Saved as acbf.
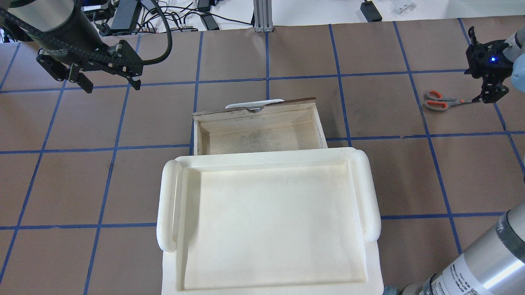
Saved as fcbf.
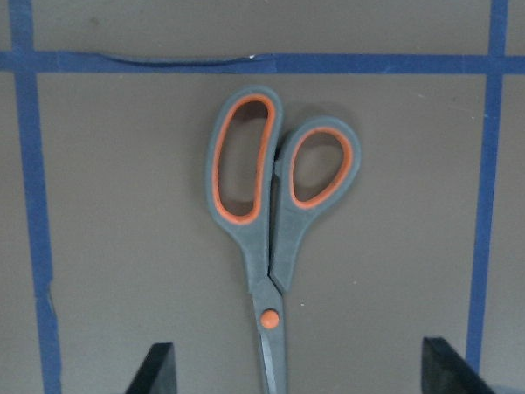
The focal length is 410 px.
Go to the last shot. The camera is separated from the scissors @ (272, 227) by 21.3 cm.
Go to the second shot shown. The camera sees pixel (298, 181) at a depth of 21.5 cm.
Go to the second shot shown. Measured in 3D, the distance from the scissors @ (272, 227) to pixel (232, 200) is 2.5 cm.
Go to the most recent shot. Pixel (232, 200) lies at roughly 21.2 cm from the camera.
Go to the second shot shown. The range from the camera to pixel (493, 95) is 22.1 cm.
